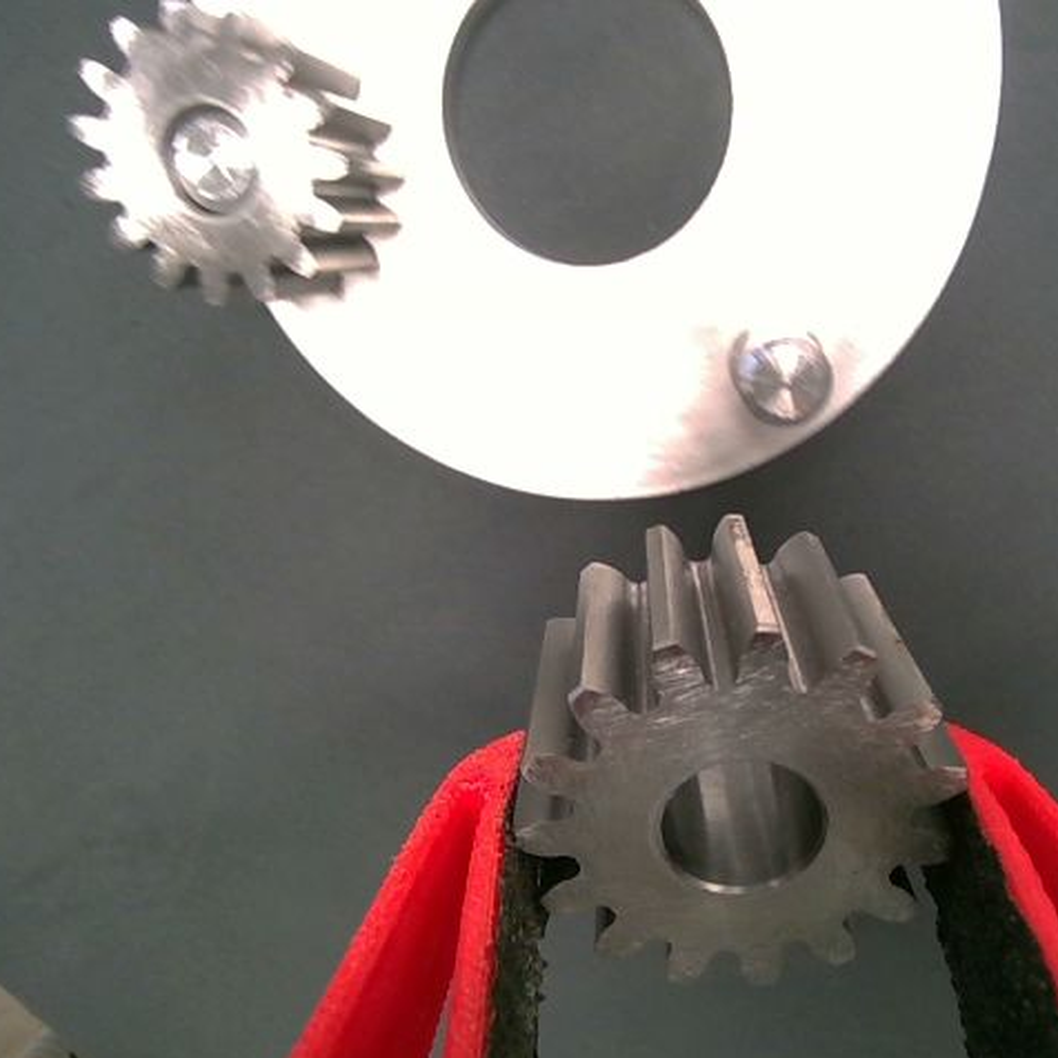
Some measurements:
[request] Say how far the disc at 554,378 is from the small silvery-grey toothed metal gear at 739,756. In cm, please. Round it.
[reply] About 10 cm apart.
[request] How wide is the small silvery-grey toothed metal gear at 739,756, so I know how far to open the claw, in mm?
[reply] 40 mm
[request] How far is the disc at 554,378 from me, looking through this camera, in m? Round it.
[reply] 0.16 m from the camera.
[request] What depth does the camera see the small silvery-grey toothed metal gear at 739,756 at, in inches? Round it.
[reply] I'd estimate 3 in.
